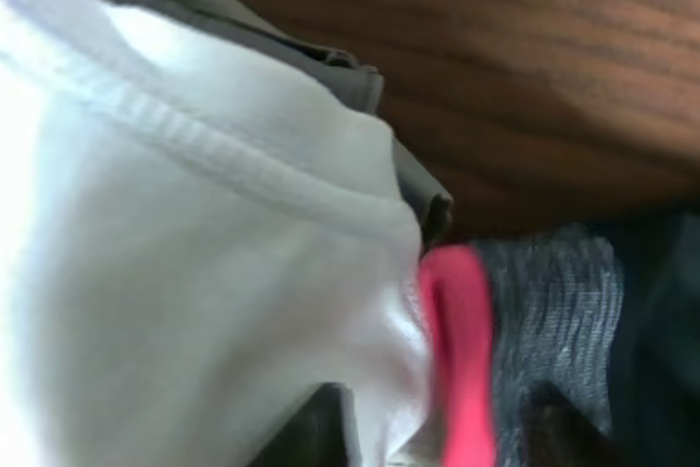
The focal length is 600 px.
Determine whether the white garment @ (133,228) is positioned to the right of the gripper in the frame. no
